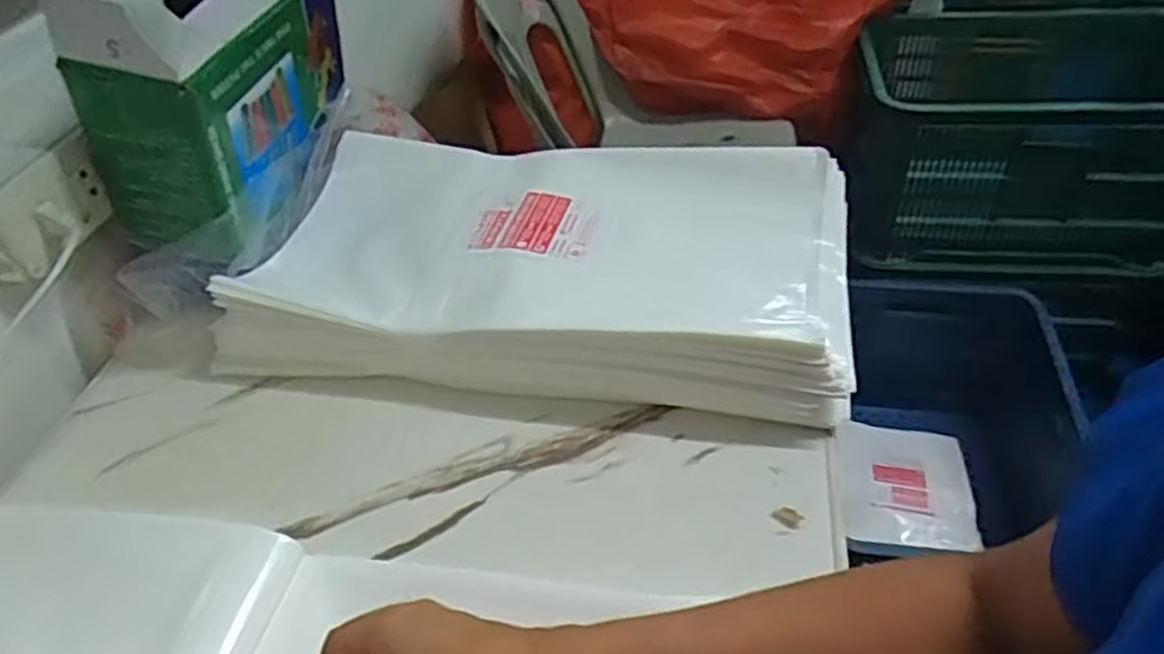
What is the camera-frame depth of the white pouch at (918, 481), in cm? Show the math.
Edge pixels: (839, 490), (972, 491)
Actual span parallel to the image plane ≈ 22.4 cm
Span in the image = √((972 − 839)² + (491 − 490)²) = 133 px
Focal length ≈ 760 px
Depth = focal length × actual span / span in the image = 760 × 22.4 / 133 = 128.0 cm
